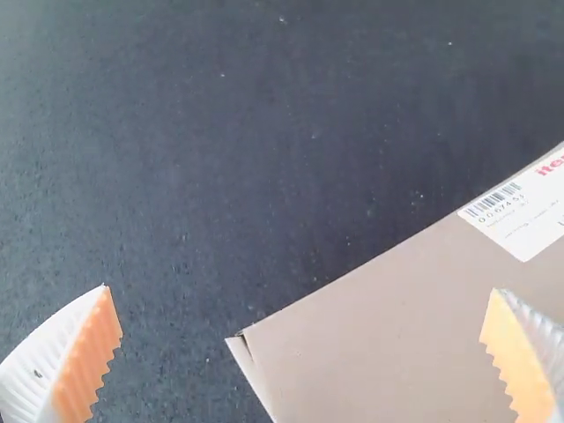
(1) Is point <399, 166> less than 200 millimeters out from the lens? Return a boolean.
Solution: False
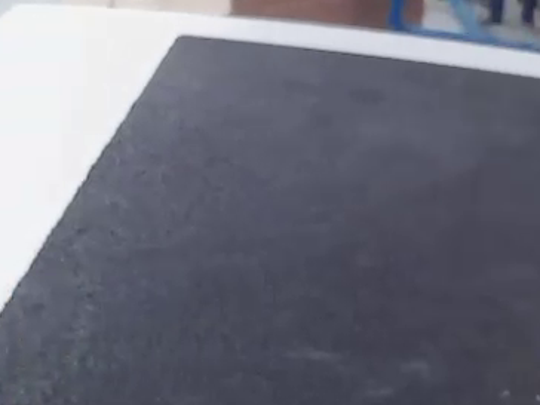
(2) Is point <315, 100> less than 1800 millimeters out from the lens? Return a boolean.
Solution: True
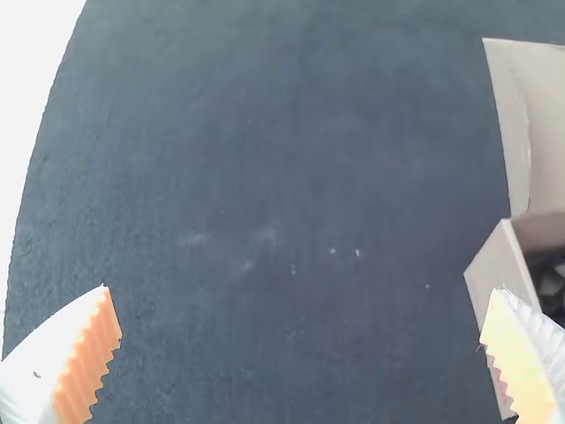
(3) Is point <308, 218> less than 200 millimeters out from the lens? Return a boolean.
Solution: False
